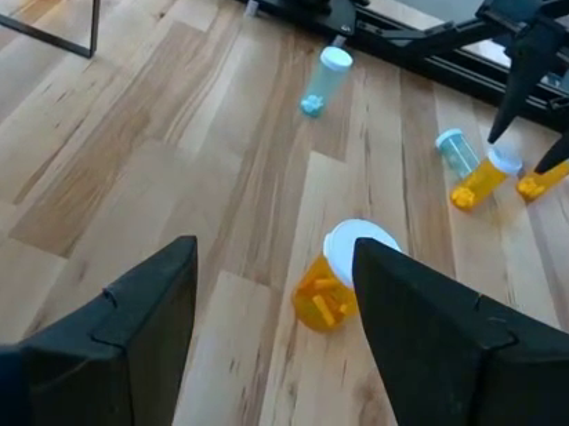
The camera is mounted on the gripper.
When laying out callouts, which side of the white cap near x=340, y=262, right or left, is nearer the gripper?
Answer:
Left.
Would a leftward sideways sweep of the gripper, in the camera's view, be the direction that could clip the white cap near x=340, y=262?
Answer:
No.
